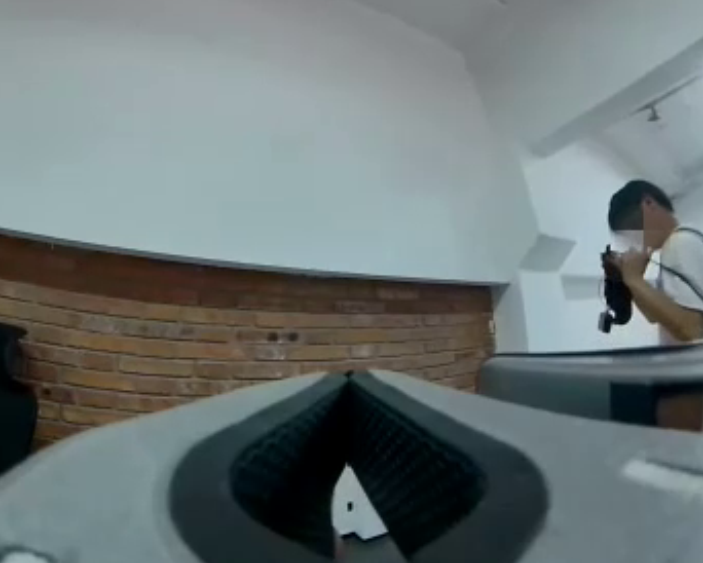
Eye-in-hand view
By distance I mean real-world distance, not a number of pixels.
measured distance pixel (403, 235) to pixel (545, 179): 0.96 m
pixel (545, 165) camera range: 1.51 m
pixel (403, 235)/pixel (613, 165) farther from lens: pixel (613, 165)
closer: pixel (545, 179) or pixel (586, 192): pixel (545, 179)
distance pixel (545, 165) to pixel (331, 130): 1.25 m
estimated depth of pixel (331, 130): 1.17 m
pixel (266, 7) depth estimate: 1.12 m
